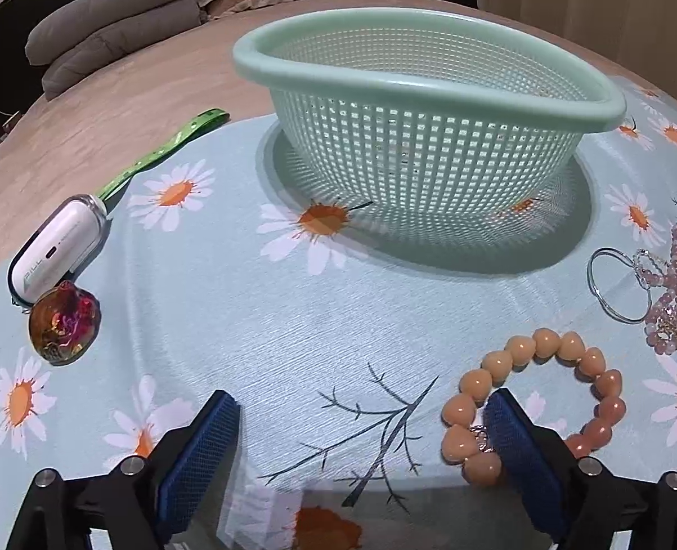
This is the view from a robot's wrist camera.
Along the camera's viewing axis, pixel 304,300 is 13.9 centimetres out.
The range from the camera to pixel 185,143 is 22.6 centimetres.
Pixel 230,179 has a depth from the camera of 19.2 centimetres.
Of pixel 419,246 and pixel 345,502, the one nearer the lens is pixel 345,502.
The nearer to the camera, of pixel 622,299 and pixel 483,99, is pixel 483,99.
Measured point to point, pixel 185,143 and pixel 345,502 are 24.4 centimetres apart.
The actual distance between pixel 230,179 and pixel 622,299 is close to 22.3 centimetres.
